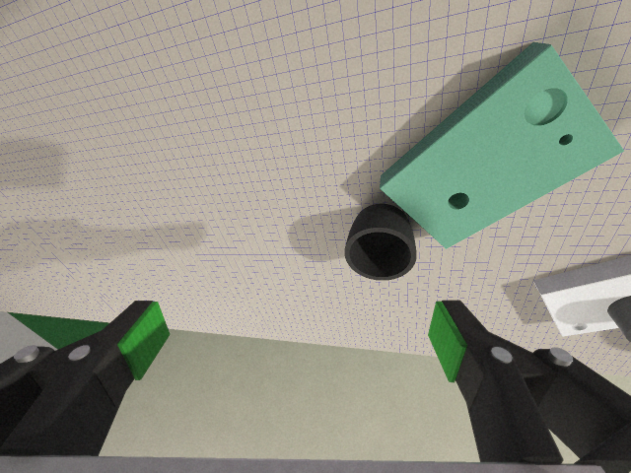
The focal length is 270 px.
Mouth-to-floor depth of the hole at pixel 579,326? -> 3 millimeters
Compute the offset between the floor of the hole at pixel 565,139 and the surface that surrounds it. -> 8 millimeters
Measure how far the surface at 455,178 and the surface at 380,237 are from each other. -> 78 millimeters
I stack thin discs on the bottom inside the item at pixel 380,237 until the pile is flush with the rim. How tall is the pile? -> 34 millimeters
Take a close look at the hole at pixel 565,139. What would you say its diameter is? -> 6 millimeters
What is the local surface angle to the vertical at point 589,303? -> 90 degrees
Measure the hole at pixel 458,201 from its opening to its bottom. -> 12 millimeters
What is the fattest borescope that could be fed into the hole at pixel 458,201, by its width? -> 12 millimeters
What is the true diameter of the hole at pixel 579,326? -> 10 millimeters
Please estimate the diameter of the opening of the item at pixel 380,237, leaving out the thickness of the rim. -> 43 millimeters
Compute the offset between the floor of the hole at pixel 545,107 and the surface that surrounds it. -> 3 millimeters
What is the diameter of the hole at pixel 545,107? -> 17 millimeters
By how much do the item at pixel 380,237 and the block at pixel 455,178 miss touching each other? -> 6 millimeters
